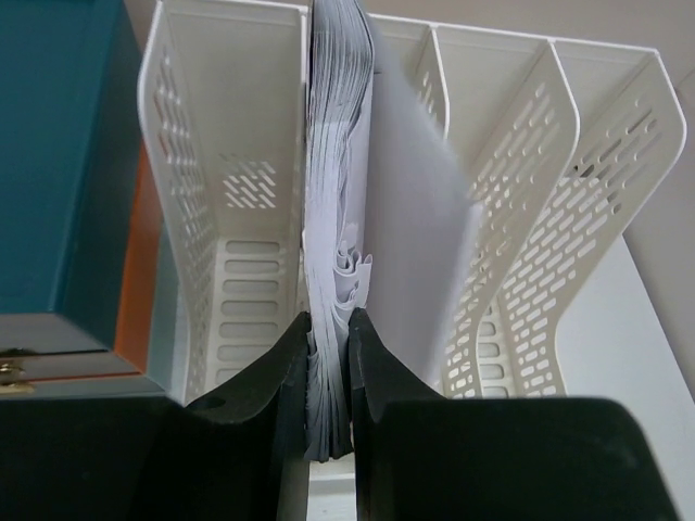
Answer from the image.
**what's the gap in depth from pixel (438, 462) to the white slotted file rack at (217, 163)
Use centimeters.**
33.5

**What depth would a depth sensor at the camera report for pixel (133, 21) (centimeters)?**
31.8

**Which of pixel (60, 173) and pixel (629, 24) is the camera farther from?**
pixel (629, 24)

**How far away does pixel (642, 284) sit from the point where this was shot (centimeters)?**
53.8

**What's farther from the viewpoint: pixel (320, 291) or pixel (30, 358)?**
pixel (30, 358)

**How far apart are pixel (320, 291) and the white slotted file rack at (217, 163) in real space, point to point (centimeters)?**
27.0

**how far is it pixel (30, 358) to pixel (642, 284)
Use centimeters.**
63.1

